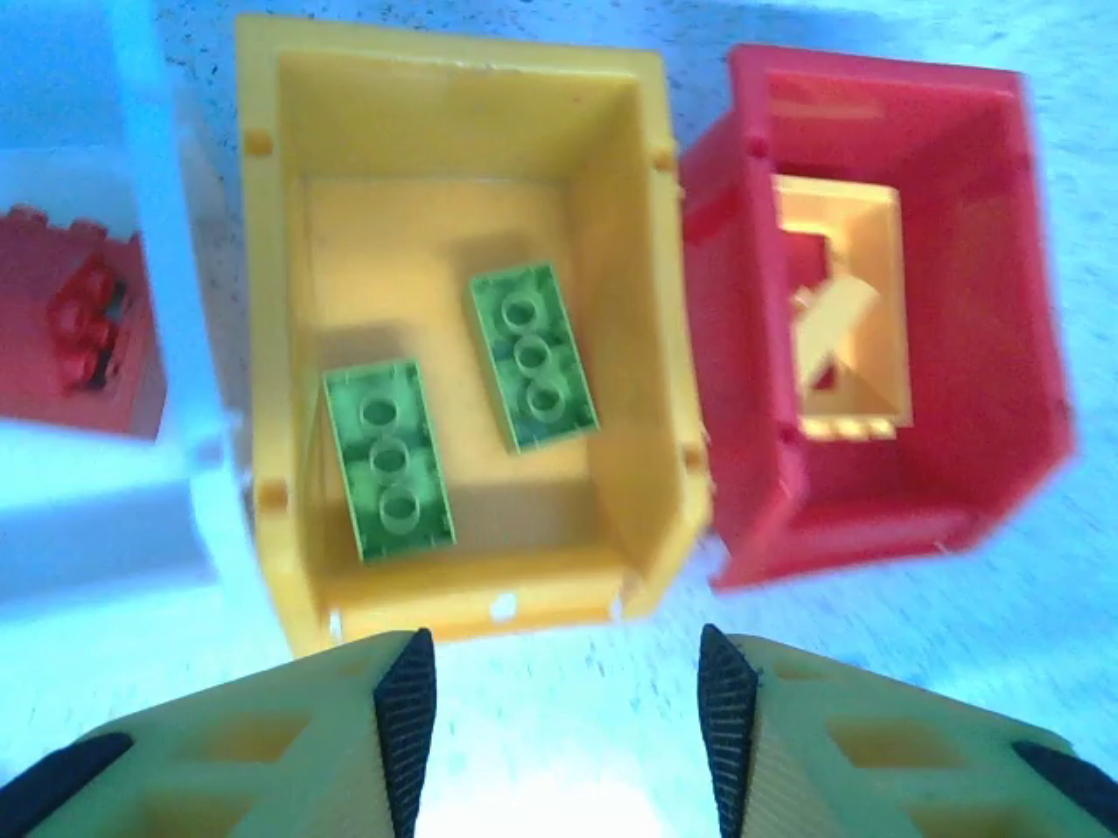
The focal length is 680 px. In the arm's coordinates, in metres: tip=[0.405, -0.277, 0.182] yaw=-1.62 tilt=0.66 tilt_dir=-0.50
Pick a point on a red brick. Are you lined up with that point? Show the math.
Red brick: pixel (70, 341)
Spot straight below the gripper: (441, 570)
Error right in the picture ≈ -0.104 m
Error up in the picture ≈ 0.066 m
Picture right, in the arm's axes = (cos(yaw), sin(yaw)) = (cos(-1.62), sin(-1.62)) = (-0.049, -0.999)
Picture up, in the arm's axes = (-sin(yaw), cos(yaw)) = (0.999, -0.049)
Move = error right · picture right + error up · picture up = -0.104 · (-0.049, -0.999) + 0.066 · (0.999, -0.049) = (0.071, 0.101) m
Target = tip + move = (0.405, -0.277) + (0.071, 0.101) = (0.476, -0.176) m
Distance to move = √(0.071² + 0.101²) = 0.123 m
Lined up (within 0.02 m)? 0.123 ≥ 0.02, so no
